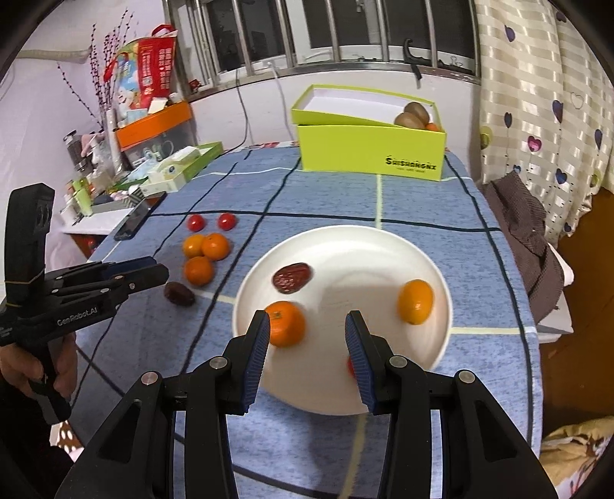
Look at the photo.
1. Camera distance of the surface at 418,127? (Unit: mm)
330
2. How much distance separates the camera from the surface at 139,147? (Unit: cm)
63.8
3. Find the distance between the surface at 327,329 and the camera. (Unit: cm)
20.3
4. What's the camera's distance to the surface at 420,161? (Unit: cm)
35.5
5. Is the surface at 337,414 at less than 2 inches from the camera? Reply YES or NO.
NO
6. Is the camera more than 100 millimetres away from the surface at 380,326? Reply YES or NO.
YES
